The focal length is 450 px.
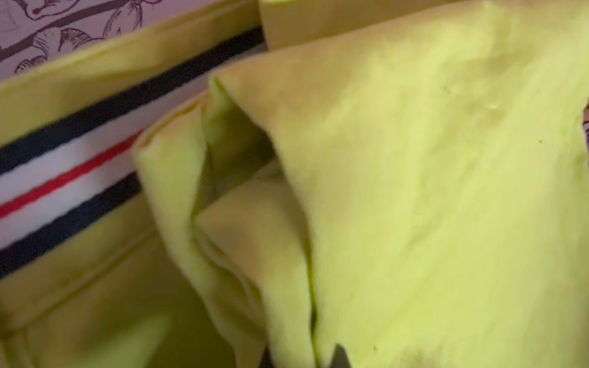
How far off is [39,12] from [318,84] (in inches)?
5.85

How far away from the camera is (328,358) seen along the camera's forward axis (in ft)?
0.298

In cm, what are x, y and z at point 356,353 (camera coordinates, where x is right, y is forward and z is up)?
(1.4, 10.7, -3.4)

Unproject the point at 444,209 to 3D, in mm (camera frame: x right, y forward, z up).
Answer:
(41, 126, -6)

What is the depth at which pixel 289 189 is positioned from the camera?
0.299ft

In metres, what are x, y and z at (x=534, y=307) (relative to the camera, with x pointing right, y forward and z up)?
(0.089, 0.173, -0.041)

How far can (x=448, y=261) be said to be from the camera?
132 millimetres

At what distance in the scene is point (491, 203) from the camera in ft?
0.478

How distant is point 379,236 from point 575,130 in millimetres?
141

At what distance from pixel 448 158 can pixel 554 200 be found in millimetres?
88

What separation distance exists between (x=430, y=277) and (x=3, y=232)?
0.100 meters

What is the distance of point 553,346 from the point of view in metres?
0.180

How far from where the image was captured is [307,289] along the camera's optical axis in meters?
0.087

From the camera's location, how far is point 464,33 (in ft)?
0.399

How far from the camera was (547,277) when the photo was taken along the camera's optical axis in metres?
0.180

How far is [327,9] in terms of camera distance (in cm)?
10.7
